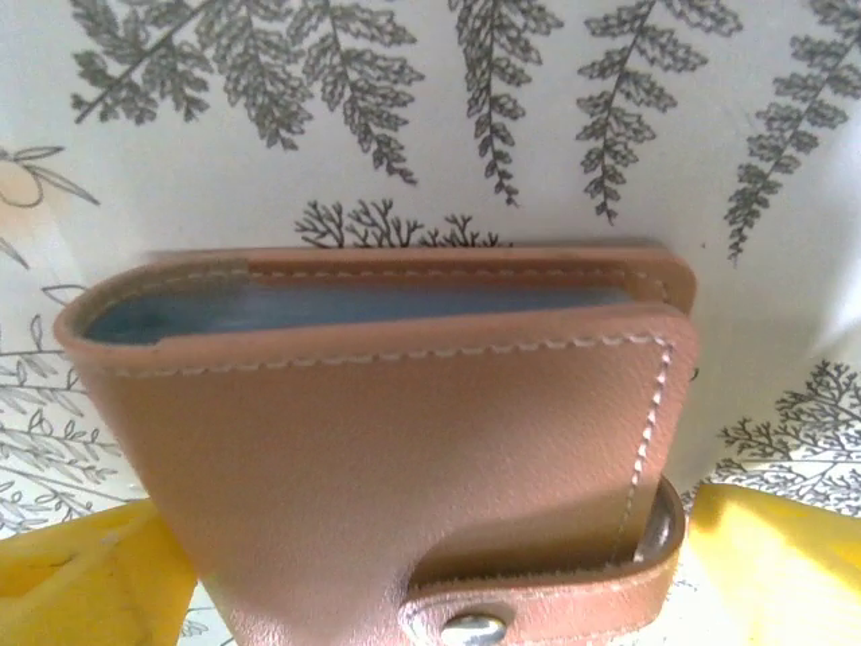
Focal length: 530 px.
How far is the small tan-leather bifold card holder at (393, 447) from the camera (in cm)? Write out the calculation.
Real span ≈ 6.7 cm
Edge pixels: (125, 451), (669, 445)
Span in pixels = √((669 − 125)² + (451 − 445)²) = 544 px
Depth = focal length × real span ÷ span in pixels = 530 × 6.7 ÷ 544 = 6.5 cm
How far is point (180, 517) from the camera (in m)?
0.070
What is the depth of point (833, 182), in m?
0.062
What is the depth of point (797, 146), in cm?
6.0
